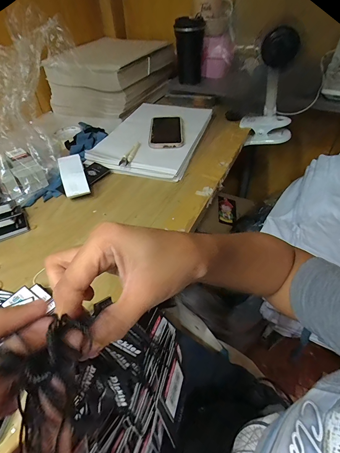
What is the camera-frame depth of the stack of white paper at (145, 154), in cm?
66.2
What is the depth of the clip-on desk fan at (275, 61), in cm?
65.0
